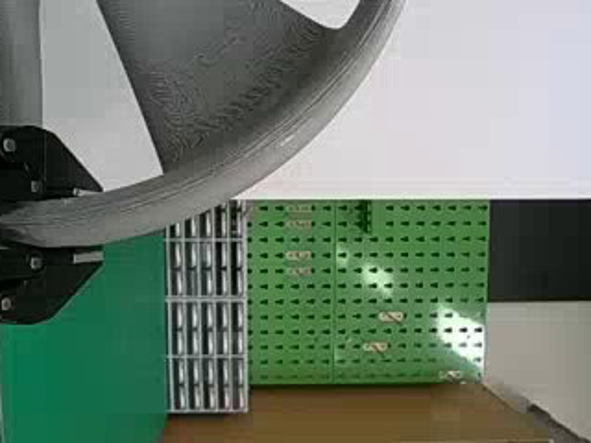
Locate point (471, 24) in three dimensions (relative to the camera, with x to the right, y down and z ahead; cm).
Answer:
(16.3, -18.3, 38.4)

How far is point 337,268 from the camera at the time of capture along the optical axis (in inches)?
50.35

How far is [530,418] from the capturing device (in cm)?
144.9

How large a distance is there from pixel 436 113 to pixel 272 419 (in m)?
1.014

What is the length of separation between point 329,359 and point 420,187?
1023 millimetres

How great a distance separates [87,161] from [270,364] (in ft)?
3.485

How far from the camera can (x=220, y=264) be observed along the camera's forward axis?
109.0 centimetres

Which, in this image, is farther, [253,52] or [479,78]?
[479,78]

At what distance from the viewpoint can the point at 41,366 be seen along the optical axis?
1.448 feet

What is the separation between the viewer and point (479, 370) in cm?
133.8

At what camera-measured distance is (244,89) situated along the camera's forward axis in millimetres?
136

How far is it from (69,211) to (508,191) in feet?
1.283

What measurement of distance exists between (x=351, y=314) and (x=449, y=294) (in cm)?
31.9

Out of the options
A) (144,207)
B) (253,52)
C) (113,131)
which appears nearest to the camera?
(144,207)

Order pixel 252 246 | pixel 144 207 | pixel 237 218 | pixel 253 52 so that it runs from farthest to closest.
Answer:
pixel 252 246 → pixel 237 218 → pixel 253 52 → pixel 144 207

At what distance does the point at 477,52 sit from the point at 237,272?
840 millimetres

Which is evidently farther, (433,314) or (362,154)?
(433,314)

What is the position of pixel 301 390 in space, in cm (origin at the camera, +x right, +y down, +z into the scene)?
(1.9, 54.3, 127.7)

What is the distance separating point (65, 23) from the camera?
352 millimetres

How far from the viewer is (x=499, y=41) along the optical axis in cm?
38.7

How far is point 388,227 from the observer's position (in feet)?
4.218

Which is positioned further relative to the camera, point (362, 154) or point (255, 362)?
point (255, 362)

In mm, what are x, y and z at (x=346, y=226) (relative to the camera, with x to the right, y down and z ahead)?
(157, 15, 1275)
